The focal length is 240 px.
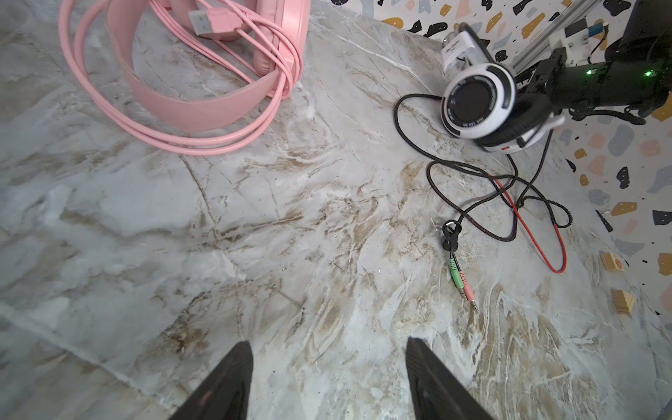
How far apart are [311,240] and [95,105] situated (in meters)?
0.223

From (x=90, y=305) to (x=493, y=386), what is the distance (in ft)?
1.229

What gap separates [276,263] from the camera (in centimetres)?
21.8

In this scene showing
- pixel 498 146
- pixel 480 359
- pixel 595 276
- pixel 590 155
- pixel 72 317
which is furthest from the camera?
pixel 590 155

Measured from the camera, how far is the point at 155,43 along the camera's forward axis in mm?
254

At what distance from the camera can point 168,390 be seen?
0.161 m

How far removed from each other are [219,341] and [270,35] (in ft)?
0.842

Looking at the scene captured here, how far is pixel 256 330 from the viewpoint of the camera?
193mm

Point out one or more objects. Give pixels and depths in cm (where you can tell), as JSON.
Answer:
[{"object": "USB plug", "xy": [201, 22], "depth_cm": 20.5}, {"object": "thin red wire", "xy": [564, 251]}]

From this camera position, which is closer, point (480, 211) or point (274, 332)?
point (274, 332)

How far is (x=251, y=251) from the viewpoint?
21.3cm

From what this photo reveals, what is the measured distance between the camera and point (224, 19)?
207 mm

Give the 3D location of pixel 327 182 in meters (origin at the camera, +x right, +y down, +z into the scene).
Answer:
(-0.005, -0.041, 0.272)

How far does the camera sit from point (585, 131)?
57.2 centimetres

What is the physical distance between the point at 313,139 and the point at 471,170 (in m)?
0.276

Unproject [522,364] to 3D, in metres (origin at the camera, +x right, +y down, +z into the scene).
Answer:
(0.231, 0.162, 0.285)

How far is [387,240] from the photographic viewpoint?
27.5cm
